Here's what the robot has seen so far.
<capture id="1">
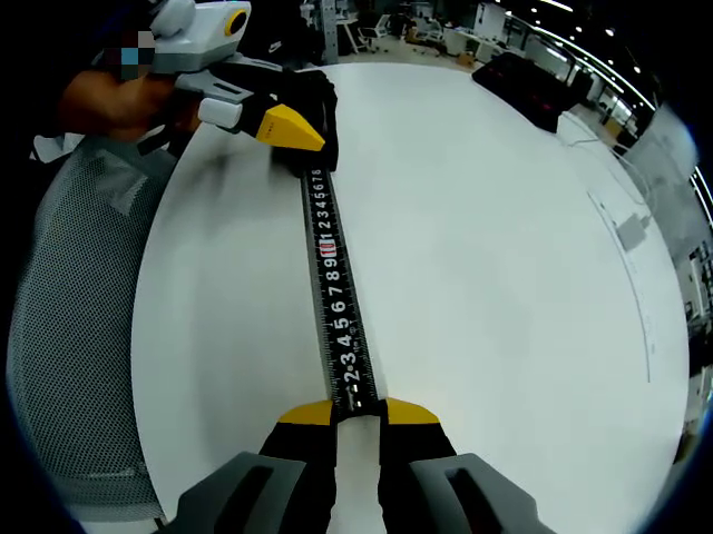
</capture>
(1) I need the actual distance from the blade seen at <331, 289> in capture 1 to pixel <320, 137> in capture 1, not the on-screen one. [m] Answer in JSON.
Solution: {"result_m": 0.117}
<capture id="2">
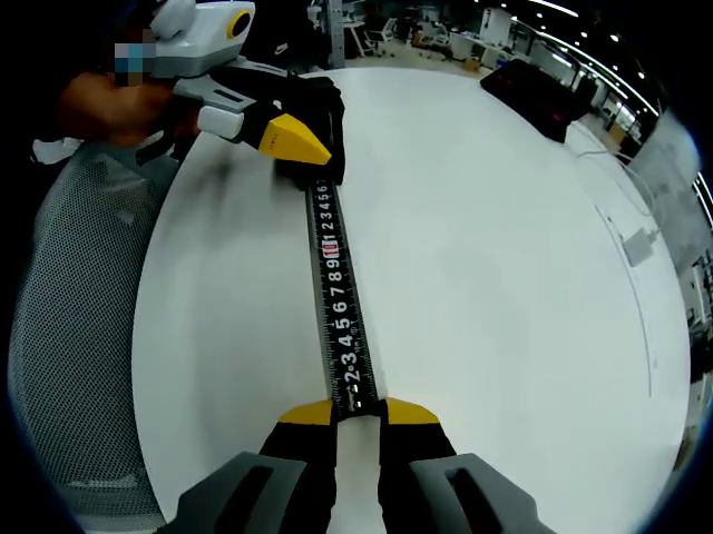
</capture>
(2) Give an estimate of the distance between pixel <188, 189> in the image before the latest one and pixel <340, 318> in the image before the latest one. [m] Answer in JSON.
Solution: {"result_m": 0.237}
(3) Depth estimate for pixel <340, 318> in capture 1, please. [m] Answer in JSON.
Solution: {"result_m": 0.122}
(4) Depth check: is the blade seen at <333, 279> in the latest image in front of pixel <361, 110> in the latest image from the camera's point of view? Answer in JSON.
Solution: {"result": true}
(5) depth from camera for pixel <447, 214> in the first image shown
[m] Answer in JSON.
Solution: {"result_m": 0.174}
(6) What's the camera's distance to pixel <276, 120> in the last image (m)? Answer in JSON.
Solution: {"result_m": 0.128}
